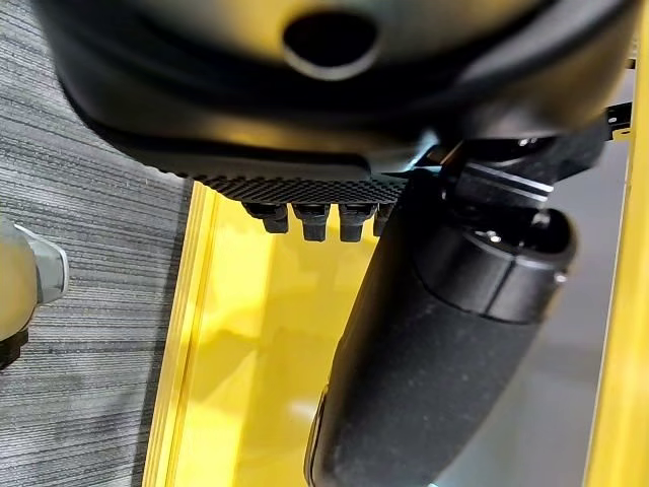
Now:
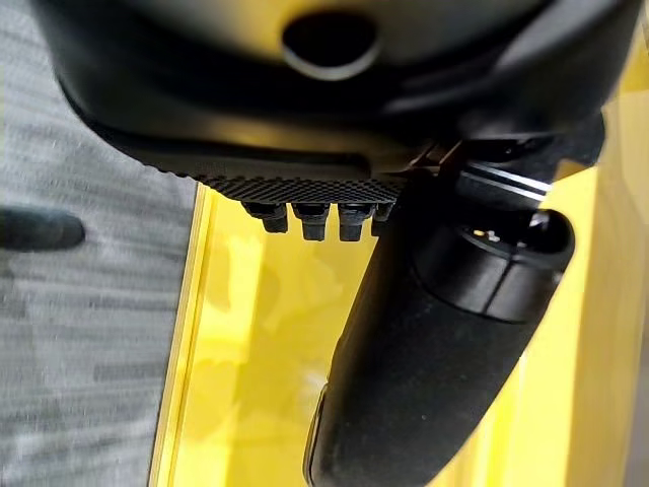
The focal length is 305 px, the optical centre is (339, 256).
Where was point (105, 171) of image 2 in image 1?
[68, 198]
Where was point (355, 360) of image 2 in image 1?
on the gripper
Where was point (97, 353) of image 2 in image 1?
[60, 414]
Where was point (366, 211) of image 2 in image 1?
on the gripper
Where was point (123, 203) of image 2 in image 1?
[90, 235]
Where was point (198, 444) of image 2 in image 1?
out of view
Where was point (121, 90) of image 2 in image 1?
on the gripper
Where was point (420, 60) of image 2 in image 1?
on the gripper
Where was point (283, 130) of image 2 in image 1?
on the gripper
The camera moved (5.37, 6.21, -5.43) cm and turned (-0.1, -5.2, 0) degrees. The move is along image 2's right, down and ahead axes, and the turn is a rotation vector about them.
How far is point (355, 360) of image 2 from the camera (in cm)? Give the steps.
In image 1: it moves with the camera, so can't triangulate
Depth by eye: about 8.9 cm
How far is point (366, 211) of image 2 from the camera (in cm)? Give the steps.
In image 1: it moves with the camera, so can't triangulate
Depth by eye: about 15.4 cm
